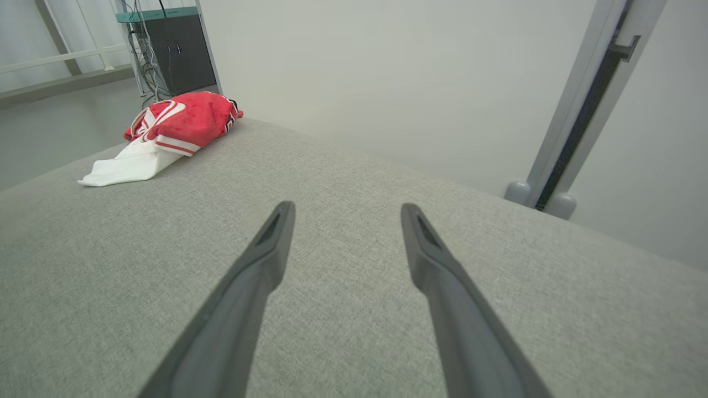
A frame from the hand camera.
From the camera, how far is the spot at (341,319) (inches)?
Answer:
6.5 inches
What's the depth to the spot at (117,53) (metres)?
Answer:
2.338 metres
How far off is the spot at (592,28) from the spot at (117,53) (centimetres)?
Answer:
331.0 centimetres
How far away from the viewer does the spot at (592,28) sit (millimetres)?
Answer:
363 millimetres
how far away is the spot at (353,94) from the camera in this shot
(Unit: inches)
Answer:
25.7 inches
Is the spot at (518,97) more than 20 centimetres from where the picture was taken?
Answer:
yes
